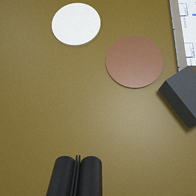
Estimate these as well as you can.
| point (x=46, y=34) behind the block near (x=190, y=97) (depth) (inches) | 3.5 |
| the coaster near (x=134, y=62) camera depth (inches) | 12.6 |
| straight-line distance the coaster near (x=134, y=62) to the block near (x=190, y=97) (inches) | 4.2 |
| 3D distance between point (x=70, y=88) and point (x=167, y=48) (inches) | 6.9 |
